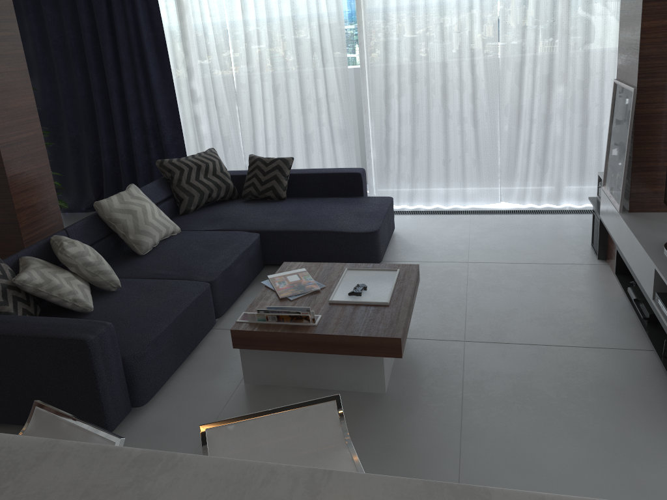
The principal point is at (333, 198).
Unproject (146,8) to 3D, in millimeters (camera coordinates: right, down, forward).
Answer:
(-1746, -1784, 5383)

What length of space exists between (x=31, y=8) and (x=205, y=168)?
261 cm

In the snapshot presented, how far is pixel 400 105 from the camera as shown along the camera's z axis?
5.07m

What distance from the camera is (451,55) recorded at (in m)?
4.89

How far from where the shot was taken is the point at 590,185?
16.2 ft

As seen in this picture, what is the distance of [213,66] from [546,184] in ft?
10.5

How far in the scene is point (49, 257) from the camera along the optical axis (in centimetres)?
335

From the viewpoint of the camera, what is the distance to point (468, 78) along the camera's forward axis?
4897 mm

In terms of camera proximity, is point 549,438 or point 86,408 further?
point 86,408

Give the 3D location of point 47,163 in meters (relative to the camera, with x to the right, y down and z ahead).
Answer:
(-2.33, -0.28, 4.67)

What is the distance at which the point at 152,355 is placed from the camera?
273 cm

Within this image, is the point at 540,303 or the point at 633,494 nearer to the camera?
the point at 633,494

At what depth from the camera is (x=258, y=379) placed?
2.82m

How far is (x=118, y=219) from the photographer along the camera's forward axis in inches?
148

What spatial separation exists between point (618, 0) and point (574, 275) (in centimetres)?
225

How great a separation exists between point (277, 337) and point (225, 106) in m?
3.39

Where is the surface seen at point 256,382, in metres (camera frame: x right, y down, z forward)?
(-0.38, 0.90, 2.83)

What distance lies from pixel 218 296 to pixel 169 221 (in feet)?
3.03

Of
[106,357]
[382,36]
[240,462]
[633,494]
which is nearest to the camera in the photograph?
[240,462]

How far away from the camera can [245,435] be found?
57.8 inches

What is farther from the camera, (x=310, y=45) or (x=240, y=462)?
(x=310, y=45)

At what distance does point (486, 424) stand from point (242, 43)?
4.06 metres

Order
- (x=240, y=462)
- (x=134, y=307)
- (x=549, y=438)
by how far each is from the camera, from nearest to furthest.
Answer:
1. (x=240, y=462)
2. (x=549, y=438)
3. (x=134, y=307)
